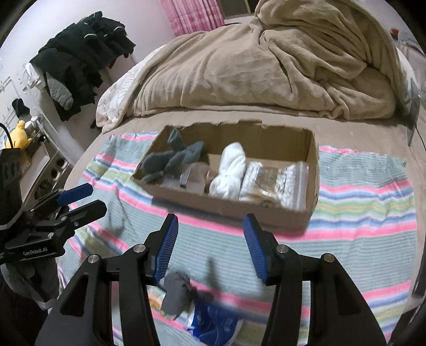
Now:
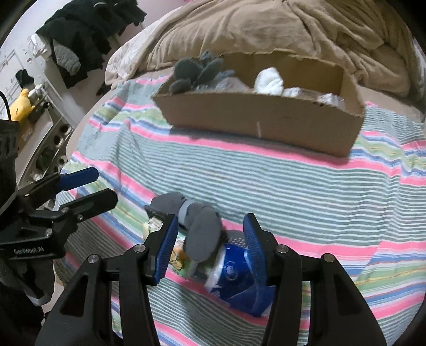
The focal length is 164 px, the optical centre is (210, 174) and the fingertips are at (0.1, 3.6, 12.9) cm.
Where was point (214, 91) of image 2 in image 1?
[177, 188]
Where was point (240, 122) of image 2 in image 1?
[203, 207]
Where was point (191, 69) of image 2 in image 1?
[157, 163]
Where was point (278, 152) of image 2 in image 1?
[237, 230]
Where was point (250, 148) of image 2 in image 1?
[214, 227]
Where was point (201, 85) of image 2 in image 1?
[168, 175]
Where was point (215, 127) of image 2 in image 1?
[186, 205]
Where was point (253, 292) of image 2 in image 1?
[214, 333]
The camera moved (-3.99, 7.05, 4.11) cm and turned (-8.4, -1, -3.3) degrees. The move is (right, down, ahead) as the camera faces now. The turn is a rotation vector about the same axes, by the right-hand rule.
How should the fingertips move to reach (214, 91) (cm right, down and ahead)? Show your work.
Match in image 1: (177, 188)
Lens distortion: too large to triangulate
Depth: about 15.0 cm
Right of the camera: about 0.4 cm
Down from the camera: about -8.3 cm
Offset = (right, down, depth) - fingertips = (0.4, -8.3, 15.0) - (0.1, 3.6, 12.9) = (0.3, -11.9, 2.1) cm
Between the fingers? no
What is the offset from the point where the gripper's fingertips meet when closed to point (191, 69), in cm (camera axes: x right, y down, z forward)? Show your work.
Match in image 1: (157, 163)
Lens distortion: too large to triangulate
Depth: about 15.5 cm
Right of the camera: about -2.1 cm
Down from the camera: about -11.7 cm
Offset = (right, down, depth) - fingertips = (-2.1, -11.7, 15.5) - (0.1, 3.6, 12.9) = (-2.2, -15.3, 2.6) cm
Between the fingers? no
